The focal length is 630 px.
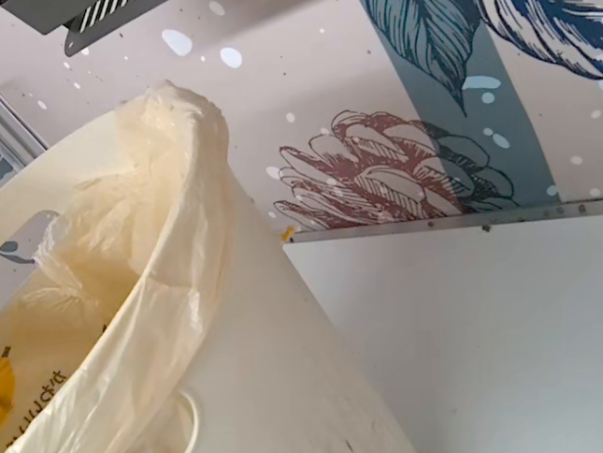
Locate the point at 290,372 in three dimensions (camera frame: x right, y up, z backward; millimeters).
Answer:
(-6, -59, -274)

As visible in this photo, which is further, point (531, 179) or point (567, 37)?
point (531, 179)

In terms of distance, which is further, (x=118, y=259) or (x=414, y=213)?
(x=414, y=213)

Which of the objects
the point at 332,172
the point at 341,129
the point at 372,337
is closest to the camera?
the point at 372,337

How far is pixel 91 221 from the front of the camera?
0.41 m

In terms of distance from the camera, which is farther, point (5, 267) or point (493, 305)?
point (493, 305)

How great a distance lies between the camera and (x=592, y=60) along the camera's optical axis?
1.615 feet

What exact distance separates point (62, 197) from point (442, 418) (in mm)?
307

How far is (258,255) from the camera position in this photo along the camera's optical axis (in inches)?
10.68

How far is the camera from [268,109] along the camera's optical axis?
0.65 meters

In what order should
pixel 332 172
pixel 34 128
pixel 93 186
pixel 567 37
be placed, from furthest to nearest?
pixel 34 128 > pixel 332 172 > pixel 567 37 > pixel 93 186

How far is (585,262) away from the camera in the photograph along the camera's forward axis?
50.3 cm

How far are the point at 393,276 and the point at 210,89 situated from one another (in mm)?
260

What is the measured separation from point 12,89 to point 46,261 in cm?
47.9

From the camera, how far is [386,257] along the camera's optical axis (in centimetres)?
62.1

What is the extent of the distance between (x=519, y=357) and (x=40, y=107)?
64.0 centimetres

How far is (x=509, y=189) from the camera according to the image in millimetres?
602

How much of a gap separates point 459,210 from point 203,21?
0.988ft

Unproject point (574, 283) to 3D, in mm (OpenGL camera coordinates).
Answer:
(195, -38, -496)

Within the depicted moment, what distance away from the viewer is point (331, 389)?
30.4 cm

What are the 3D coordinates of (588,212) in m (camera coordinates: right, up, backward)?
(0.224, 0.010, -0.544)

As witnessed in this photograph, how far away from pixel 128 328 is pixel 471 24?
1.300ft

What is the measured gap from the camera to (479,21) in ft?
1.65
